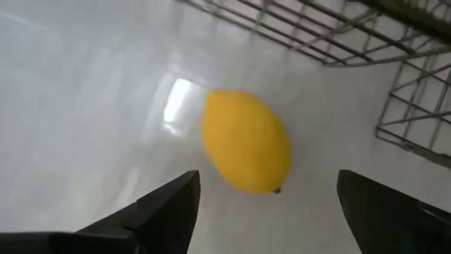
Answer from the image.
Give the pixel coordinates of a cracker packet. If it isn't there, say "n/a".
n/a

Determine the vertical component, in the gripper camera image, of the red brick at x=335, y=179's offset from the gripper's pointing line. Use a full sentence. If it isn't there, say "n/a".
n/a

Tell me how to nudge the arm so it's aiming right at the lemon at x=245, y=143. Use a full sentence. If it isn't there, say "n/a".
The planar move that aligns the end effector with the lemon at x=245, y=143 is 11 millimeters left and 3 millimeters up.

